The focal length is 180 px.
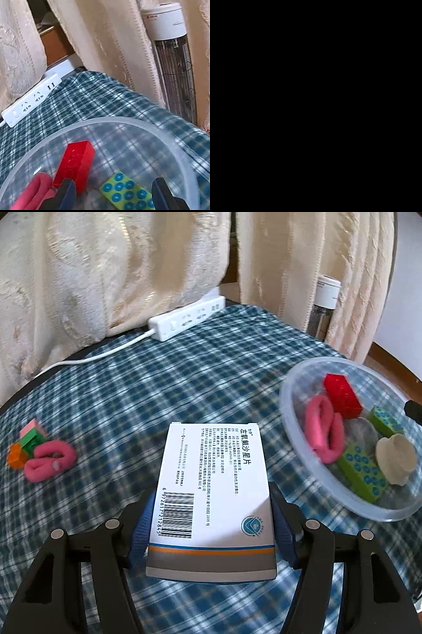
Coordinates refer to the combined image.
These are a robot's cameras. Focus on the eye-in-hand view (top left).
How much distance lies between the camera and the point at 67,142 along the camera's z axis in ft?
0.79

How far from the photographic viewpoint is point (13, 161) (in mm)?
291

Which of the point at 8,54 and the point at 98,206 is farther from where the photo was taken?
the point at 8,54

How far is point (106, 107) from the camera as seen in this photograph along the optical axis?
0.31 metres

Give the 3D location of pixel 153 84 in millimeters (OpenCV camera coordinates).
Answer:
(139, -62, 516)

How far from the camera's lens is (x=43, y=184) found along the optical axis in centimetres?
18.9

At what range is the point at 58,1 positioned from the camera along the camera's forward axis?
452 mm

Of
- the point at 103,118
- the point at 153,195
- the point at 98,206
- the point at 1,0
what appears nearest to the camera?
the point at 153,195

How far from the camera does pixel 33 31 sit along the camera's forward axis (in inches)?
15.72

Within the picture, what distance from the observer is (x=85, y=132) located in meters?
0.24

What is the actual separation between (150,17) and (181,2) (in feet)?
0.96

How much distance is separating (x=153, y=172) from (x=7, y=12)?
0.43 meters

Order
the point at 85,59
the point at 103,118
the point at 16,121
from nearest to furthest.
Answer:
the point at 103,118 < the point at 16,121 < the point at 85,59

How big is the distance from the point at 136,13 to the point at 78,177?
0.40m

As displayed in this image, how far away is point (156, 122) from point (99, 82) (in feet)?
0.69

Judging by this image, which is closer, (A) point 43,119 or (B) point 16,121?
(A) point 43,119

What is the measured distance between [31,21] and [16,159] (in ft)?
1.06

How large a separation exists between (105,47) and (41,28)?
0.700ft

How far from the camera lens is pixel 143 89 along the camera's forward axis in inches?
21.33

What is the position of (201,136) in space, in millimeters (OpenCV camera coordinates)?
(109, 32, 183)

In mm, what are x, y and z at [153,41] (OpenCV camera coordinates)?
(134, -186, 483)

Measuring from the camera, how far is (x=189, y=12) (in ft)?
1.97

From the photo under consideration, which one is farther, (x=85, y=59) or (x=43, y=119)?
(x=85, y=59)
